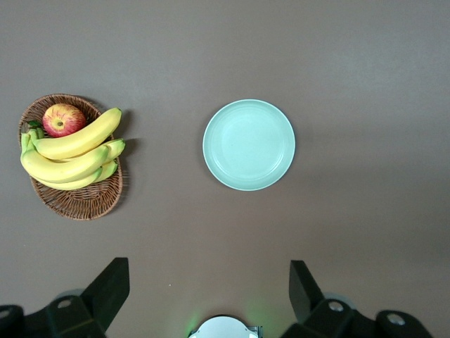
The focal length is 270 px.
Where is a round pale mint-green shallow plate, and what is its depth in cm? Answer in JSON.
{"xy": [249, 139], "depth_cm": 60.6}
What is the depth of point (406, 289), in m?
0.702
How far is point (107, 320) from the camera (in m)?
0.123
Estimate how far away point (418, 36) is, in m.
0.558
